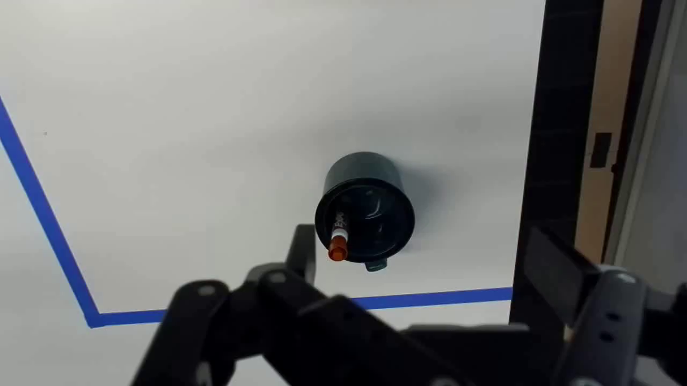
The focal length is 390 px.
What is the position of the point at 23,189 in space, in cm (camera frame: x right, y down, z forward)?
(-41.3, -0.7, 50.5)

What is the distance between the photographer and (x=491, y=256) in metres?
0.534

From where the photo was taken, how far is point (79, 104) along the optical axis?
17.91 inches

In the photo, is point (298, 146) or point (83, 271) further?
point (83, 271)

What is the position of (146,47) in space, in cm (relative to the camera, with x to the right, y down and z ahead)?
(-21.5, -15.9, 42.5)

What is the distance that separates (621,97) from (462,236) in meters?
1.103

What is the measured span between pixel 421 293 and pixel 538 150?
0.997 meters

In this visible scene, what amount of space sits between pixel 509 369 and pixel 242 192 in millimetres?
450

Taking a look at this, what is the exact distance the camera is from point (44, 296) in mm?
582

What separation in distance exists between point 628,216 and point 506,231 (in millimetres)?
1147

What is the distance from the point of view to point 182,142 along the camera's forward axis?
1.552ft

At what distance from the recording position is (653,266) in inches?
49.83

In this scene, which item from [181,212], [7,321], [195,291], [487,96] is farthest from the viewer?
[7,321]

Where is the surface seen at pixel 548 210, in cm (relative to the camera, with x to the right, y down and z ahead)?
(74.1, 5.9, 144.2)

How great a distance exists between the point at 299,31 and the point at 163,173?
24.3cm

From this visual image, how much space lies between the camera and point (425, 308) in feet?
1.889

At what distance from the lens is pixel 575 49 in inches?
47.60

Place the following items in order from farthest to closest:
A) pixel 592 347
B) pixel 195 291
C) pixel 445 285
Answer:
pixel 445 285 → pixel 195 291 → pixel 592 347

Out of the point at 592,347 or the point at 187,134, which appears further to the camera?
the point at 187,134

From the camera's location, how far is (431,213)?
50.8 cm

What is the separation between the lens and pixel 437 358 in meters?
0.075

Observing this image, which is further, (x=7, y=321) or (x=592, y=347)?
(x=7, y=321)

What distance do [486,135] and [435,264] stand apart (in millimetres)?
188
